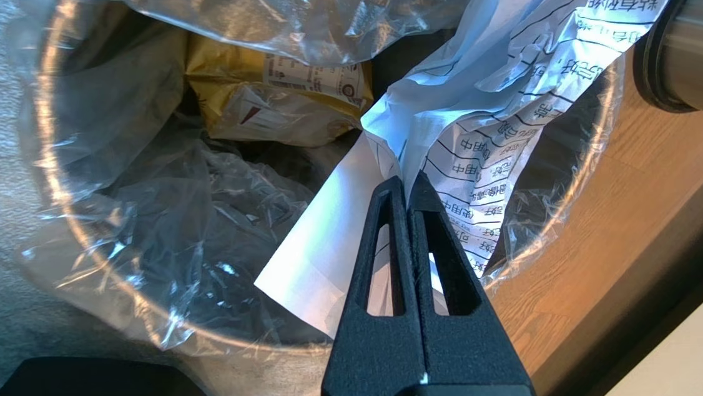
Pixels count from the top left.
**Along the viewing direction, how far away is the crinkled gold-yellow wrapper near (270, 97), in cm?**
The crinkled gold-yellow wrapper near (270, 97) sits about 25.8 cm away.

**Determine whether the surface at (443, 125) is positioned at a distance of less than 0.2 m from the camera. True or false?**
True.

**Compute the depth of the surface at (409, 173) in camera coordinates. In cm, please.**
12.6 cm, roughly.

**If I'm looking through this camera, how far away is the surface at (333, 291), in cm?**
14.9 cm.

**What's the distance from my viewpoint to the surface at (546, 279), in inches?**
28.0 in from the camera.

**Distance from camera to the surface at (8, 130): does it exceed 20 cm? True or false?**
True.

